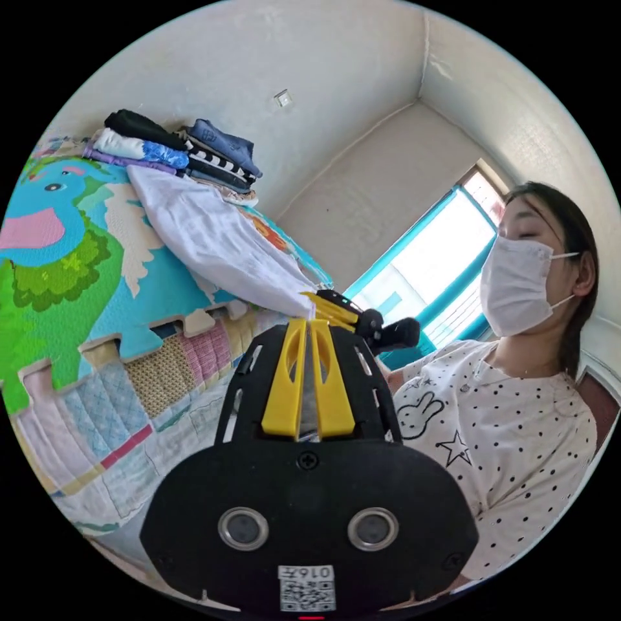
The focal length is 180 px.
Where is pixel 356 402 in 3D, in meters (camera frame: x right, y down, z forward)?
(0.017, 0.035, 0.069)

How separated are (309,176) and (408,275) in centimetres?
160.8

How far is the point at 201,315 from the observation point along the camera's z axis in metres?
0.216

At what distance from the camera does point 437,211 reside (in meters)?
1.569

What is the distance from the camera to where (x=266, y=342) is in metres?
0.097

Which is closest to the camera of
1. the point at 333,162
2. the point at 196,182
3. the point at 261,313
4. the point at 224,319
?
the point at 224,319

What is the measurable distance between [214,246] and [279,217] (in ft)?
6.364

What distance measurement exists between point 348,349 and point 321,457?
5.6 cm

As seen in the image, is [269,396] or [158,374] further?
[158,374]

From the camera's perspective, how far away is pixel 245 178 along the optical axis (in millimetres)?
705

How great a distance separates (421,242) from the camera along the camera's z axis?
71.37 inches

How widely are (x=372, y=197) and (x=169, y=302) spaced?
6.853 feet

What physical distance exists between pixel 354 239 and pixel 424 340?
1414 mm

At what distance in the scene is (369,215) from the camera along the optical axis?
1.702 meters

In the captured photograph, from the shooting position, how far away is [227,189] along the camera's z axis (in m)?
0.696

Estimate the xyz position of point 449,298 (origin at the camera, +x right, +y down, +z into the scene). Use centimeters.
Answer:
(156.8, -20.1, 175.2)

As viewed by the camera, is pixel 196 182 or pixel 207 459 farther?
pixel 196 182

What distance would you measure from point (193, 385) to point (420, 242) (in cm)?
233.9

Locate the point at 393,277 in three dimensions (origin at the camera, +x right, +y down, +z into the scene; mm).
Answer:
(958, -468, 2046)

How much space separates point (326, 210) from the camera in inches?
71.04

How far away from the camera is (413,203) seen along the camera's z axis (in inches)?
60.99

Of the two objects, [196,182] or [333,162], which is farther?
[333,162]

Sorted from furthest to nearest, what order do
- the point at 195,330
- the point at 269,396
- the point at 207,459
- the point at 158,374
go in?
the point at 195,330 > the point at 158,374 > the point at 269,396 > the point at 207,459
